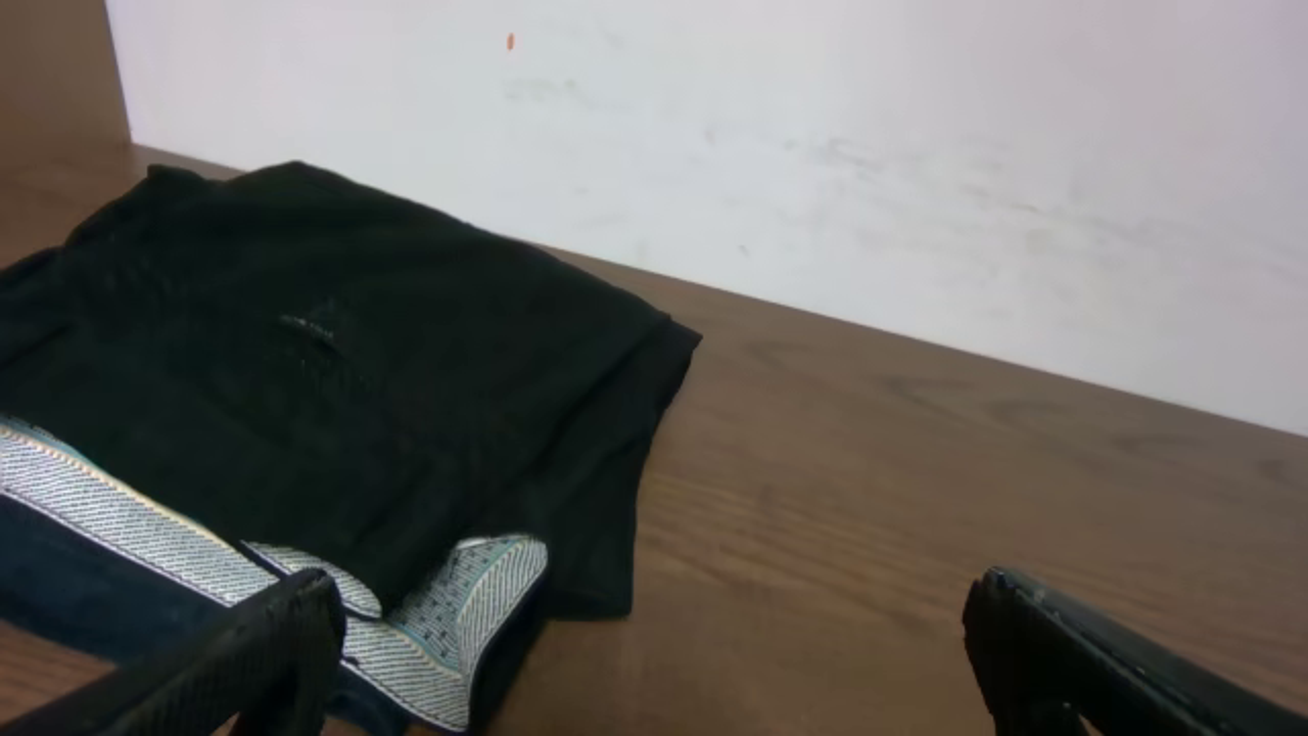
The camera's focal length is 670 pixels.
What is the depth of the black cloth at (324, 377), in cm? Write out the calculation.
Real size ≈ 28.1 cm
Edge pixels: (17, 265), (635, 492)
Size in the image = √((635 - 17)² + (492 - 265)²) = 658 px
Depth = focal length × real size / size in the image = 670 × 28.1 / 658 = 28.6 cm
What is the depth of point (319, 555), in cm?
21.1
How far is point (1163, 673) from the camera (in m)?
0.066
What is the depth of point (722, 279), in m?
0.615
